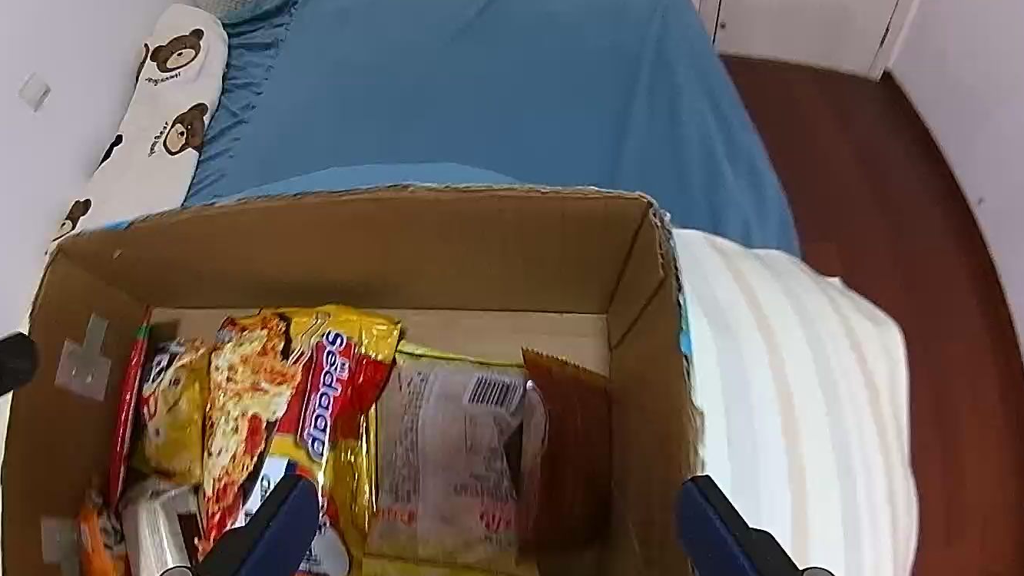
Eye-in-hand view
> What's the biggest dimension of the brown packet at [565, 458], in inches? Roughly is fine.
3 inches
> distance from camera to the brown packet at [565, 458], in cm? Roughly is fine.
19 centimetres
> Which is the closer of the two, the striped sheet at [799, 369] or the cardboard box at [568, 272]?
the cardboard box
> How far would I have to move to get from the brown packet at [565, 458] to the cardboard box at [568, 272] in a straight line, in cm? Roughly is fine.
8 centimetres
